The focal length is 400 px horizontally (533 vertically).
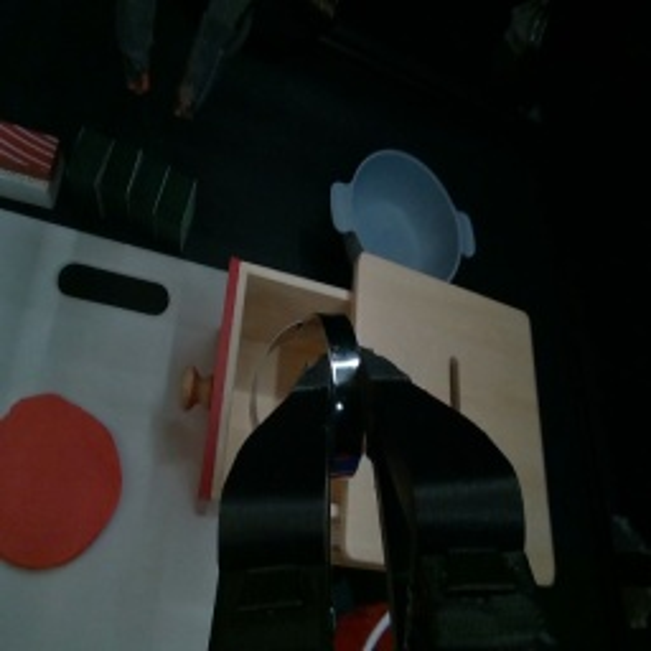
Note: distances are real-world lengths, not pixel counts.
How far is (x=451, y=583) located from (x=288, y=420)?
0.144ft

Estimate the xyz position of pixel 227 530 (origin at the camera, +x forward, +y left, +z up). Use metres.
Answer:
(0.070, 0.017, -0.027)

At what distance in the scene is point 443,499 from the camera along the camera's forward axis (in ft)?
0.234

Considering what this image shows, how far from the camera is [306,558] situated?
7.0cm

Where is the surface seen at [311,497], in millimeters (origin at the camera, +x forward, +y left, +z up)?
(72, 2, -23)

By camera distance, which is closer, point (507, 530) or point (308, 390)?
point (507, 530)

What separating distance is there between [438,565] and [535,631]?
0.052 ft

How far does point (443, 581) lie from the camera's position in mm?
69

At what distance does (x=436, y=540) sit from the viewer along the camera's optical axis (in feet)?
0.232

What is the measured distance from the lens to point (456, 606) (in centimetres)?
6.6

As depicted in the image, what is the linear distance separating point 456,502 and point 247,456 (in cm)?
4.0

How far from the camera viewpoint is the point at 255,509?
0.071 meters

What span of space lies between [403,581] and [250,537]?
0.049m

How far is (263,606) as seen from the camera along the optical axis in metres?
0.066

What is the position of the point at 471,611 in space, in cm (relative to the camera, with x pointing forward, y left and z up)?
(6.5, -2.4, -3.5)

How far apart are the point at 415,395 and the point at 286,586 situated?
0.168ft

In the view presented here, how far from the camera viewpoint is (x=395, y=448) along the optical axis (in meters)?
0.086

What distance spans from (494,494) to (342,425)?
5.7 cm

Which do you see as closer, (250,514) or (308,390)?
(250,514)

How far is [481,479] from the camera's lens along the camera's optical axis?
0.240ft
